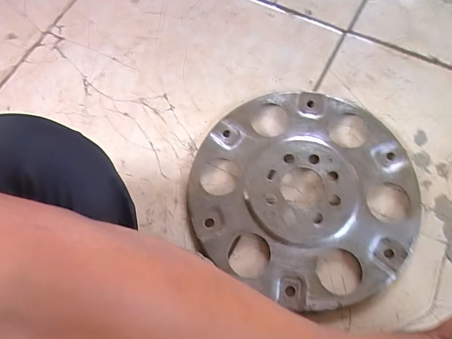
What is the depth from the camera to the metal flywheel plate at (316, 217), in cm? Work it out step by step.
Edge pixels: (187, 201), (420, 201)
Physical span across the view: about 27.8 cm
Span in the image = 420 - 187 = 233 px
Focal length: about 330 px
Depth = focal length * physical span / span in the image = 330 * 27.8 / 233 = 39.4 cm
